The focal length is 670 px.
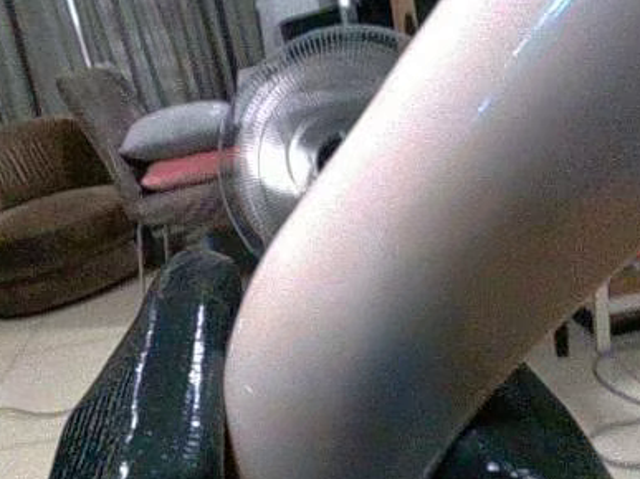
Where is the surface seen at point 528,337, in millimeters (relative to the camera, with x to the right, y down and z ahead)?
(19, 9, 63)

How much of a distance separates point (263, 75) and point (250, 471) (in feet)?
3.33

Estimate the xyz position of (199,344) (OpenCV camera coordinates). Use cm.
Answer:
(-1.1, 1.0, 6.2)

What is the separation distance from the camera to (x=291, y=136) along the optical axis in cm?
106.4

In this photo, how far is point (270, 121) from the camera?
1.06 metres

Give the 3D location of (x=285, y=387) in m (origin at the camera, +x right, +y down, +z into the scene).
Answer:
(-0.003, 0.013, 0.061)

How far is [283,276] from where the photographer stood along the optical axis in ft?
0.21

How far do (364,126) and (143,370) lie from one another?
0.03 metres

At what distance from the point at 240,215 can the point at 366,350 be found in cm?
103.1

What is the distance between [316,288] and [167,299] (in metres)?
0.02

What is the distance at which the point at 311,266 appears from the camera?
0.06 m

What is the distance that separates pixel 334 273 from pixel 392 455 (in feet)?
0.06

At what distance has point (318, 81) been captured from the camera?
3.415 feet

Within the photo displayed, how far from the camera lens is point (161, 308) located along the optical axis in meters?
0.07

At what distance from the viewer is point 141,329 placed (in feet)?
0.21

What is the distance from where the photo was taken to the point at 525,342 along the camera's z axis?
2.49 inches

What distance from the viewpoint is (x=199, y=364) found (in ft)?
0.20
